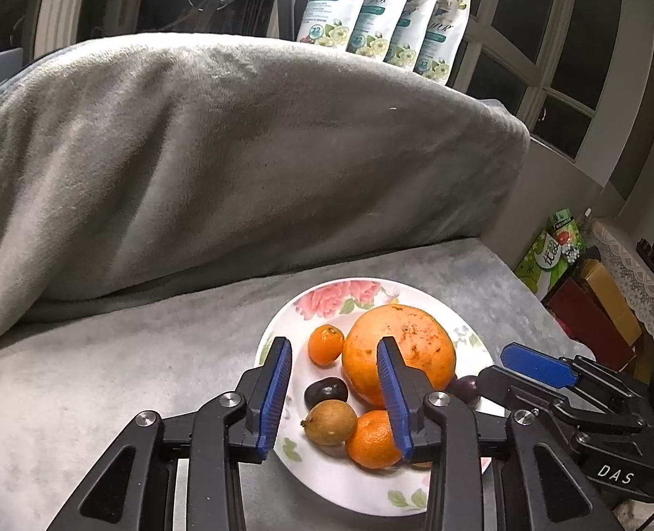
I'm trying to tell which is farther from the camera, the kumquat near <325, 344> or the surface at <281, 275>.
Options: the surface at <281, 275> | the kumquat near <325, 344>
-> the surface at <281, 275>
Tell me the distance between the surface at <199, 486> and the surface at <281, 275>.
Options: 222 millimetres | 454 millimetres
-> 222 millimetres
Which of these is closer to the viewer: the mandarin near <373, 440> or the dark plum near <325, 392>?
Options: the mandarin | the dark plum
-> the mandarin
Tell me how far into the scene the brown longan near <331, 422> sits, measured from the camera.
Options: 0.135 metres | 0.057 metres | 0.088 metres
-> 0.135 metres
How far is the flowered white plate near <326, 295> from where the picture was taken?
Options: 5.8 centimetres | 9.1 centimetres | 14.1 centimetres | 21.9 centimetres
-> 21.9 centimetres
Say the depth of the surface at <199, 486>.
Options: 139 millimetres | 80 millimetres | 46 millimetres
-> 46 millimetres
